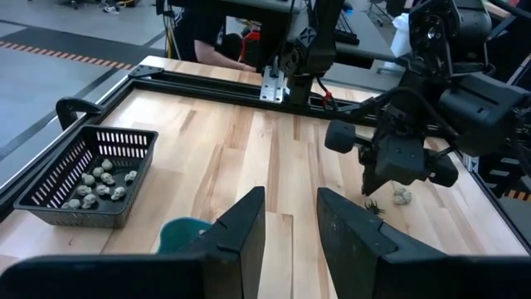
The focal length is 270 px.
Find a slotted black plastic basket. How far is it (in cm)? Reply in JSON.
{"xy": [124, 145], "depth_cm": 41.5}
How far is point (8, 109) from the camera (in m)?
1.74
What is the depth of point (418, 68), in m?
0.32
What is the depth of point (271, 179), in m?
0.44
